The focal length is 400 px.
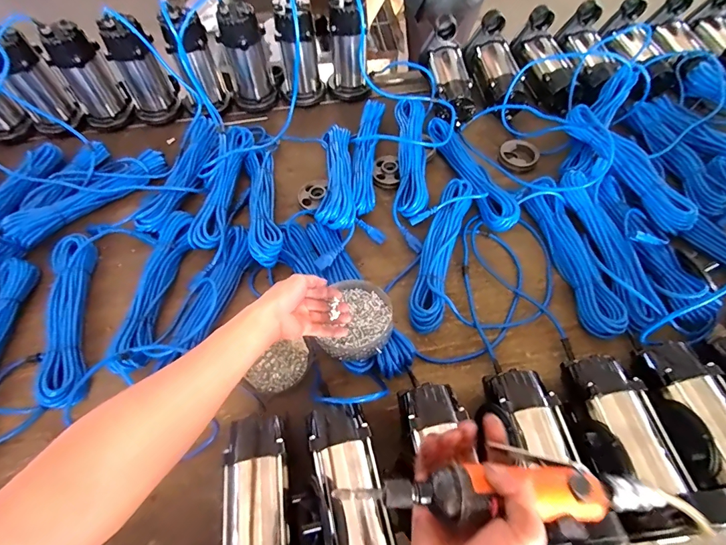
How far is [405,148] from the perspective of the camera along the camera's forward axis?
0.913m

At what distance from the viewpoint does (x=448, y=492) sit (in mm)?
306

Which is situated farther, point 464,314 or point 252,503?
point 464,314

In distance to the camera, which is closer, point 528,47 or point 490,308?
point 490,308

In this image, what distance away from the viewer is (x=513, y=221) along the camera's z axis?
0.815 m

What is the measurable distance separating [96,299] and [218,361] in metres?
0.498

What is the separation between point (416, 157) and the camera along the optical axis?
0.893 metres

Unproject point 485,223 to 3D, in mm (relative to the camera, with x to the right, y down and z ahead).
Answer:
(256, -103, 839)

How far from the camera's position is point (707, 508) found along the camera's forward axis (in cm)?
45.1

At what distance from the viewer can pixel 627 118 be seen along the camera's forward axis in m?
1.017

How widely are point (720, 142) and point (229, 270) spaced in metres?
1.124

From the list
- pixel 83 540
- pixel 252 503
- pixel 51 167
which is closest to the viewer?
pixel 83 540

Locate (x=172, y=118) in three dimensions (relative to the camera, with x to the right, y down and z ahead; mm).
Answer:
(-517, -418, 1090)

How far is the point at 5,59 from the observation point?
847 mm

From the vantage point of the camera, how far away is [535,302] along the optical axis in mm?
758

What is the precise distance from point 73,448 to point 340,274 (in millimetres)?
510

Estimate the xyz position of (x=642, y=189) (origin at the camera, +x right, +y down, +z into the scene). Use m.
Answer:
(0.582, -0.173, 0.837)

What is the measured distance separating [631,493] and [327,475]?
35.2 cm

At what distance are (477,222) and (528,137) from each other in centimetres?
32.0

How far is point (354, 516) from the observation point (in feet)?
1.667

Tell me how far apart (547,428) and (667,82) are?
1050 mm

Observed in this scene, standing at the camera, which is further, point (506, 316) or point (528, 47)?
point (528, 47)

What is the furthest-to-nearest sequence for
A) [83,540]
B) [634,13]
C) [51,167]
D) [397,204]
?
[634,13] → [51,167] → [397,204] → [83,540]
